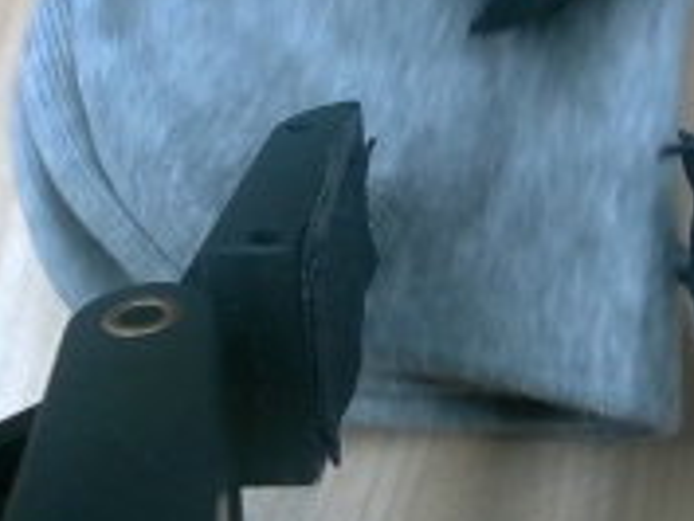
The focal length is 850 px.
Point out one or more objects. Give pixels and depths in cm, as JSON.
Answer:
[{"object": "grey sock", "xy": [468, 174], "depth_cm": 9.7}]

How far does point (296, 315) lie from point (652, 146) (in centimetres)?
5.2

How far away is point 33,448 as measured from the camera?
55 mm

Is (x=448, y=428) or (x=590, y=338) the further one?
(x=448, y=428)

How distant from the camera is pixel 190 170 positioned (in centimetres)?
9.5

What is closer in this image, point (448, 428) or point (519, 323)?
point (519, 323)

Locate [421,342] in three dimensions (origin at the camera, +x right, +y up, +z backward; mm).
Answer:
(8, -9, -93)

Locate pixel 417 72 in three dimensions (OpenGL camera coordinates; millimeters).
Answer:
(9, 23, -101)

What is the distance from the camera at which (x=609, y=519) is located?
10.5 centimetres

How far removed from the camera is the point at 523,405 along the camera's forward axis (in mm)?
111

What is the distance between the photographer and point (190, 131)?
0.316 ft

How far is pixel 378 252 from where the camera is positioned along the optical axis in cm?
9.5

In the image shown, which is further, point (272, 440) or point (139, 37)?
point (139, 37)

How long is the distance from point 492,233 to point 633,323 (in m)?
0.02

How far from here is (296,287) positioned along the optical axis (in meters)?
0.07

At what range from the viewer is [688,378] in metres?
0.11

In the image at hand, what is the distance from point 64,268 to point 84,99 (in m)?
0.03
